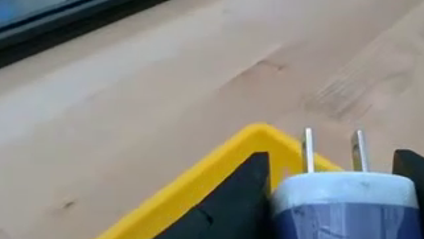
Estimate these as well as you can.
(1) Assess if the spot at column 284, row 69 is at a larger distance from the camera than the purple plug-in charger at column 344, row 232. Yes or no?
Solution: Yes
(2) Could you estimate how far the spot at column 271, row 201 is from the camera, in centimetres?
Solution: 8.7 cm
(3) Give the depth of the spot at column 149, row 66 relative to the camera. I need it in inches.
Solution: 12.0 in
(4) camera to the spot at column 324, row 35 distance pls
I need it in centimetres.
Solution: 33.4 cm
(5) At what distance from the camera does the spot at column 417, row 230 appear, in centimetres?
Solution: 7.7 cm
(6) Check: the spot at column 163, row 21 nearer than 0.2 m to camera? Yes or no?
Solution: No
